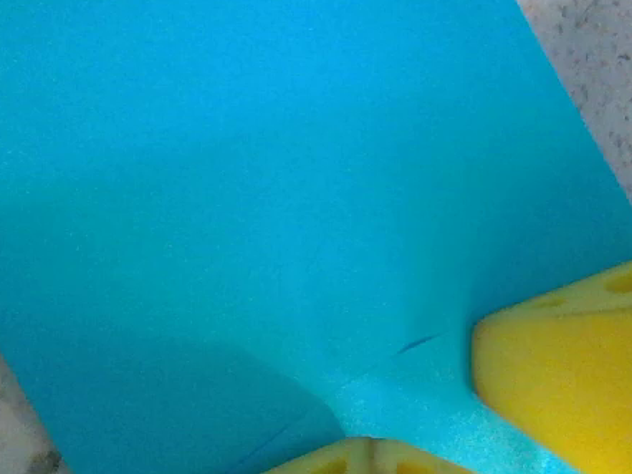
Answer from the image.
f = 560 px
Q: From the surface at column 376, row 133, how far is the surface at column 338, row 204?
A: 1.5 centimeters.
Q: what depth is the surface at column 555, row 249 at
A: 11.2 centimeters.
Q: Under 20 centimeters from the camera, the surface at column 376, row 133?
A: Yep.
Q: Distance between the surface at column 374, row 128 and the surface at column 555, row 249 please
A: 4.7 centimeters.
Q: the depth at the surface at column 532, row 19?
A: 12.7 centimeters.
Q: How far is the surface at column 434, row 135 from me, looking through this camera?
A: 10.4 centimeters.
Q: From the surface at column 536, row 133, how far is the surface at column 532, row 19?
A: 3.0 centimeters.
Q: Depth reading at the surface at column 374, row 128?
A: 9.8 centimeters.
